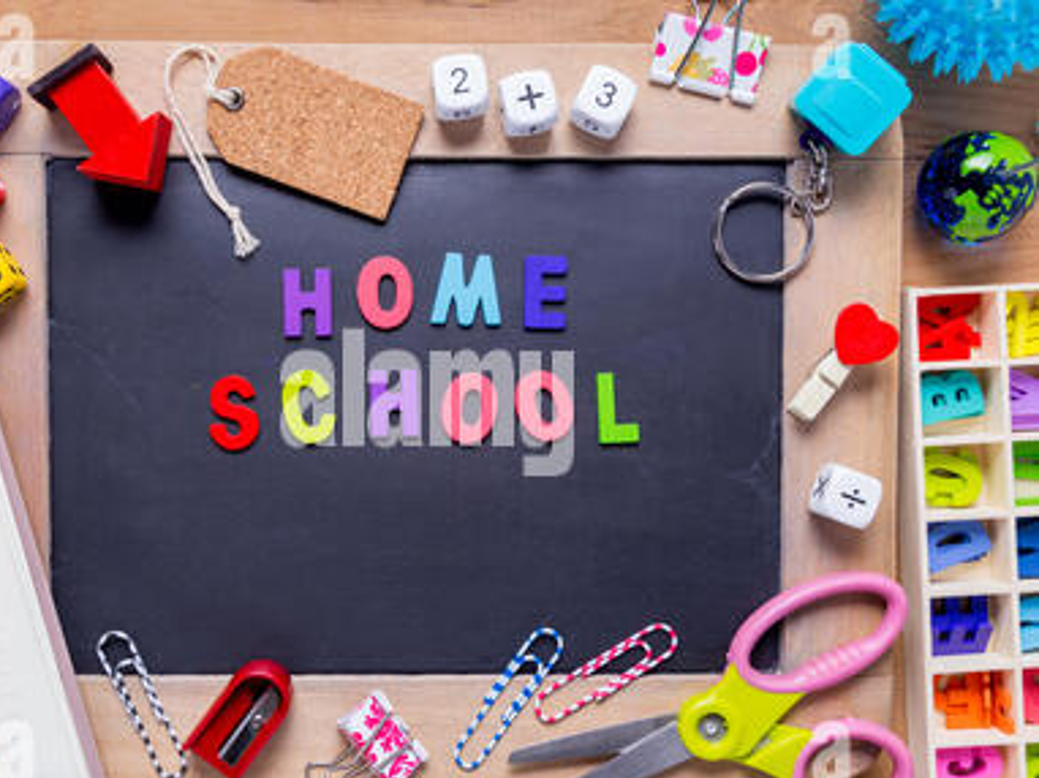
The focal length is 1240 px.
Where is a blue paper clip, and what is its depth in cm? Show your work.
Location: (515, 703)
Edges: (461, 768), (553, 629)
Apparent size = sqrt((553 - 461)^2 + (768 - 629)^2) = 167 px
Real size: about 5.2 cm
Depth = focal length * real size / apparent size = 1240 * 5.2 / 167 = 38.6 cm
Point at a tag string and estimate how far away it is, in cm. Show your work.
Location: (191, 145)
Edges: (183, 47), (240, 257)
Apparent size = sqrt((240 - 183)^2 + (257 - 47)^2) = 218 px
Real size: about 6.7 cm
Depth = focal length * real size / apparent size = 1240 * 6.7 / 218 = 38.1 cm
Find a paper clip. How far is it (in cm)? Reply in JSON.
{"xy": [150, 700], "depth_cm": 38.7}
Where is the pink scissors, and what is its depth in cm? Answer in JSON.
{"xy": [752, 716], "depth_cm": 38.3}
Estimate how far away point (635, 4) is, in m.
0.400
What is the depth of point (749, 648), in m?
0.381
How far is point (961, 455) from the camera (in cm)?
39.5
